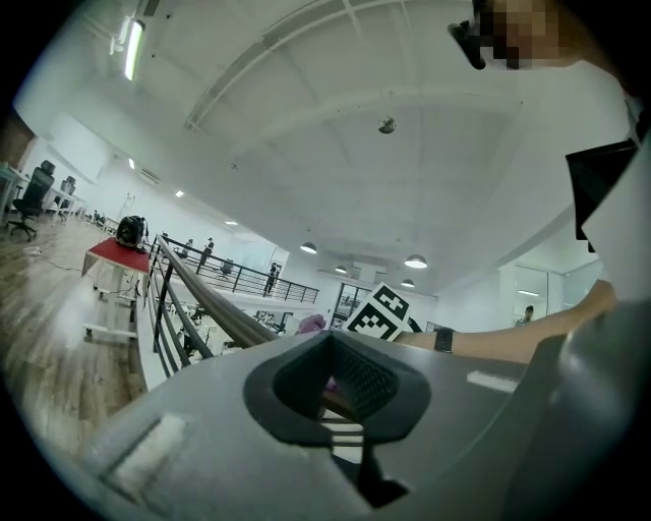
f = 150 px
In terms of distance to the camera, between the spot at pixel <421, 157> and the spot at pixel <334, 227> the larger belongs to the spot at pixel <334, 227>.
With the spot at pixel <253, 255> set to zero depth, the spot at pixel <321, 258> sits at 1.21 m.
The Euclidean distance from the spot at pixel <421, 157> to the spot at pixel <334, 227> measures 3.58 m.
